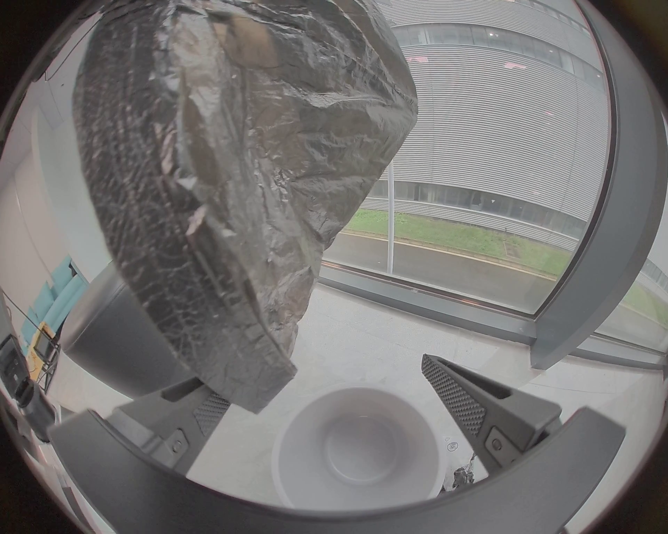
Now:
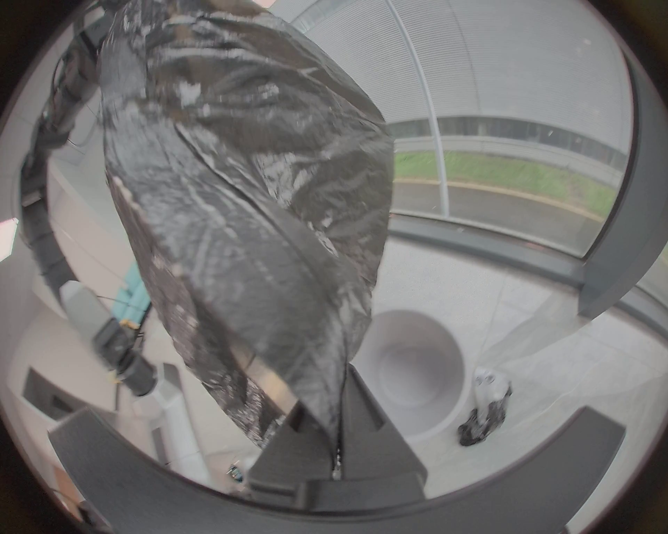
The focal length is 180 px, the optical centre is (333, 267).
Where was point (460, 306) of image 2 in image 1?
[410, 368]
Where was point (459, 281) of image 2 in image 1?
[408, 342]
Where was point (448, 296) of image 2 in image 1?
[398, 358]
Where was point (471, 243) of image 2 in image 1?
[420, 303]
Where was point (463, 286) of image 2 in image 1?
[412, 347]
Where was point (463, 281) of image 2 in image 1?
[412, 342]
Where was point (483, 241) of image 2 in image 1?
[431, 301]
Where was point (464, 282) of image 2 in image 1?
[414, 343]
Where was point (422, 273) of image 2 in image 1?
[369, 334]
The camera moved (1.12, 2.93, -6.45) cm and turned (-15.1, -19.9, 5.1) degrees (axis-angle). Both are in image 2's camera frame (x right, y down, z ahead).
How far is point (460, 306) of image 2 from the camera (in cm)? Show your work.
Match in image 1: (410, 368)
Lens distortion: too large to triangulate
Depth ≈ 45.3 cm
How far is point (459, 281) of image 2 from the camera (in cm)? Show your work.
Match in image 1: (408, 342)
Lens distortion: too large to triangulate
Depth ≈ 49.0 cm
